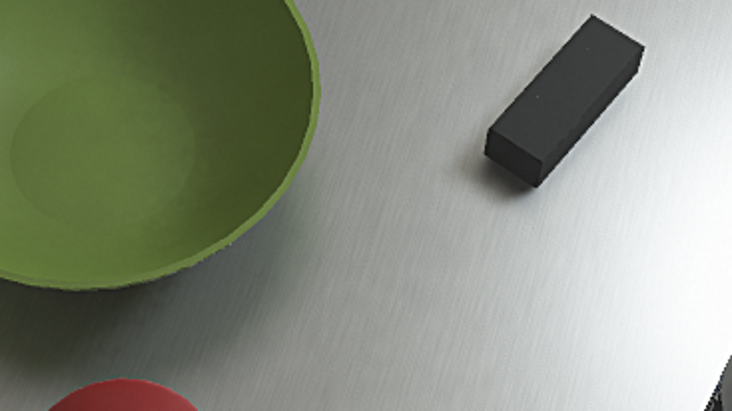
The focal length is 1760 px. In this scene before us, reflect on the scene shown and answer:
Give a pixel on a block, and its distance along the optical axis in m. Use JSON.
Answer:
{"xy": [563, 100], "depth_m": 0.717}

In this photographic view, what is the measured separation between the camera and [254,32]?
0.718m

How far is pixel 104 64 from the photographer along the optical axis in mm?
737

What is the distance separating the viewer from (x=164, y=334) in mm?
678

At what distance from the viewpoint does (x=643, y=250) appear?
705 millimetres

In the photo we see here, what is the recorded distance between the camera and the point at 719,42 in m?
0.761

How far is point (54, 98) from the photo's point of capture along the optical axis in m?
0.728

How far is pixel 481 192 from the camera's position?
717mm
